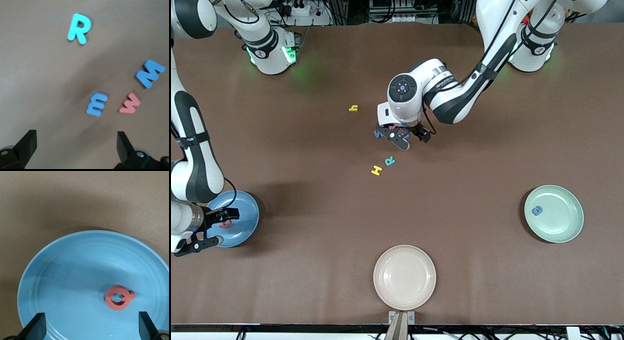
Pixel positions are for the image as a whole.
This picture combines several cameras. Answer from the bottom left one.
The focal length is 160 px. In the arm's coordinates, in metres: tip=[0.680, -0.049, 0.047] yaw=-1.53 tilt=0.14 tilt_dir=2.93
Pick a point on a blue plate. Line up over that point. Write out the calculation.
Blue plate: at (74, 280)
Going straight down, the gripper lands at: (95, 293)
Offset right in the picture: about -0.027 m
Offset up in the picture: about 0.018 m
Picture right, in the arm's axes = (cos(yaw), sin(yaw)) = (cos(-1.53), sin(-1.53)) = (0.041, -0.999)
Picture up, in the arm's axes = (-sin(yaw), cos(yaw)) = (0.999, 0.041)
Move = offset right * picture right + offset up * picture up = -0.027 * (0.041, -0.999) + 0.018 * (0.999, 0.041) = (0.017, 0.028) m
Goal = tip + move = (0.680, -0.049) + (0.017, 0.028) = (0.697, -0.021) m
Distance to move = sqrt(0.017^2 + 0.028^2) = 0.033 m
Lined up before the move (within 0.02 m)? 0.033 >= 0.02, so no
